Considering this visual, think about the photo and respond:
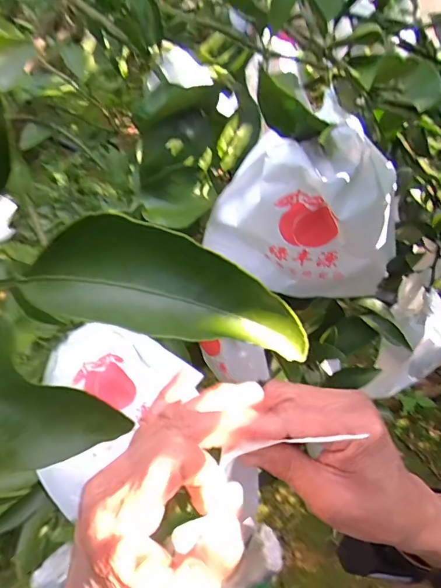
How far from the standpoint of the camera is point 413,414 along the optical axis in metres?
1.363

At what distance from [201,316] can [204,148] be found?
0.539ft

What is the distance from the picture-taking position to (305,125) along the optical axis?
0.253 metres

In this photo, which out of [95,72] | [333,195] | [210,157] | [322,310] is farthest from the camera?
[95,72]

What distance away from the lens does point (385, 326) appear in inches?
14.99

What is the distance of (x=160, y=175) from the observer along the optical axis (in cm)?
34.6

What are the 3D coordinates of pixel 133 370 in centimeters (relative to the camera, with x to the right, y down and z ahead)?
(-7.5, 6.6, 37.2)

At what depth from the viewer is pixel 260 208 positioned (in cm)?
30.7

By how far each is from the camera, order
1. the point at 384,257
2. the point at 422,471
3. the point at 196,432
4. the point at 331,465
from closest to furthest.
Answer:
the point at 196,432
the point at 331,465
the point at 384,257
the point at 422,471

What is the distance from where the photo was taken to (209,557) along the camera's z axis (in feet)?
0.600

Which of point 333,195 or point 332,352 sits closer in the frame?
point 333,195

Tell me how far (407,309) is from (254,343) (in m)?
0.180

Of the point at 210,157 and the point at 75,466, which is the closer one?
the point at 75,466

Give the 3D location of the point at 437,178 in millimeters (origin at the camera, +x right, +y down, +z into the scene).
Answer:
(173, -92, 341)

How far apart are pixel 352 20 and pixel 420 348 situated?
1.005 feet

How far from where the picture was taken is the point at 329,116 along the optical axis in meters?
0.281

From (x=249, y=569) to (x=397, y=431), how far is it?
1.085m

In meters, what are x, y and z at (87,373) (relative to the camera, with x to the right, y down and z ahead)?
(-0.108, 0.065, 0.350)

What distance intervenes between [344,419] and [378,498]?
45mm

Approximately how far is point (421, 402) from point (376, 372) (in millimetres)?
1075

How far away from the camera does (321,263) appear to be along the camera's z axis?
334 millimetres

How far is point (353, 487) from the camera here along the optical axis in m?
0.230
